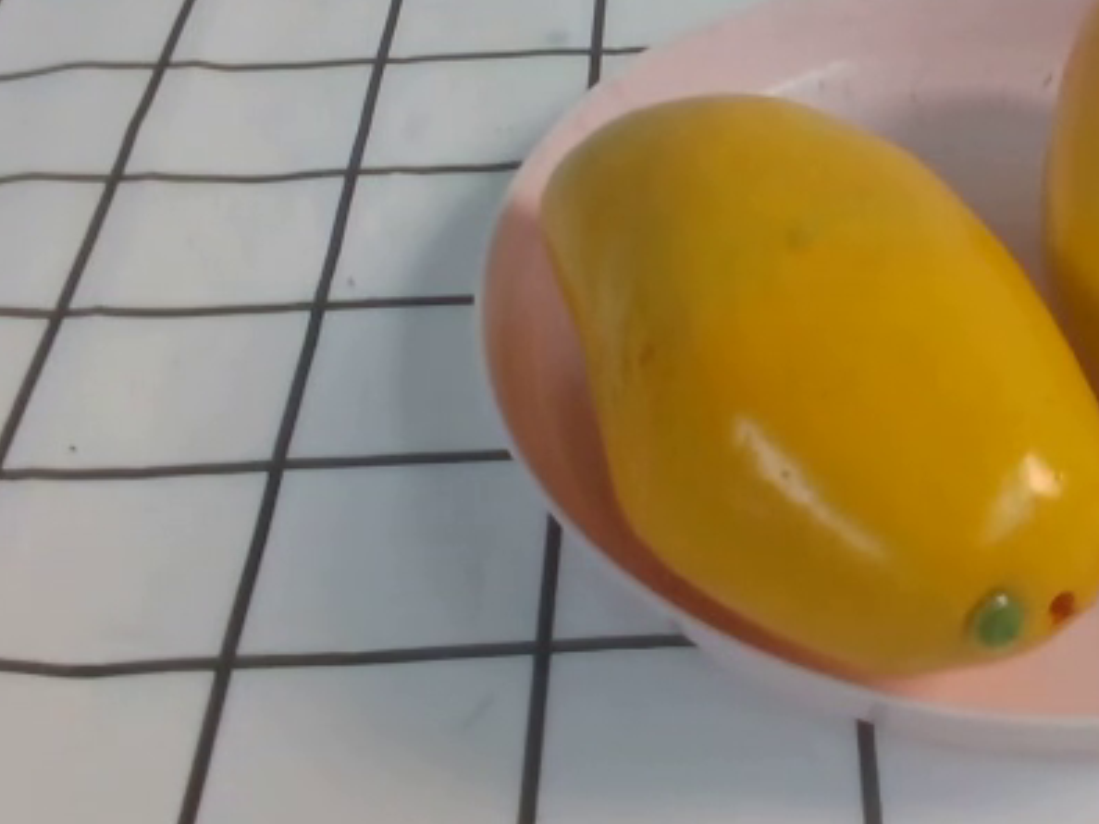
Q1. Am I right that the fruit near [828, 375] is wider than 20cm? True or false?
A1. False.

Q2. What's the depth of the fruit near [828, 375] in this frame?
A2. Looks like 21.5cm.

